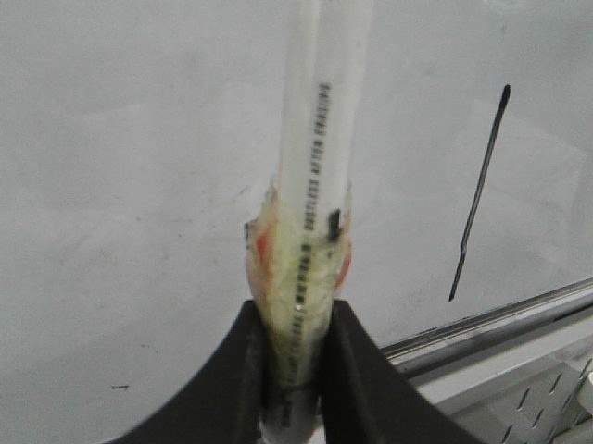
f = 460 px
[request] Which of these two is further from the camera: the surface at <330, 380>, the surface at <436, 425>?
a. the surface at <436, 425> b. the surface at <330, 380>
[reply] b.
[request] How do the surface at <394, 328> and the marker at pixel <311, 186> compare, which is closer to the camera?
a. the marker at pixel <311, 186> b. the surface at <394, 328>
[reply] a.
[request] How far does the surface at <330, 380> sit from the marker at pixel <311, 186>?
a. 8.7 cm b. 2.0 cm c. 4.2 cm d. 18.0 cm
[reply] c.
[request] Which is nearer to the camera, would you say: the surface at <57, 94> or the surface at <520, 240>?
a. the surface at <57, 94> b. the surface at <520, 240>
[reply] a.
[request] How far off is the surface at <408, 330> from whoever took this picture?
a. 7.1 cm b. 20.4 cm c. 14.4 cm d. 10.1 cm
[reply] b.
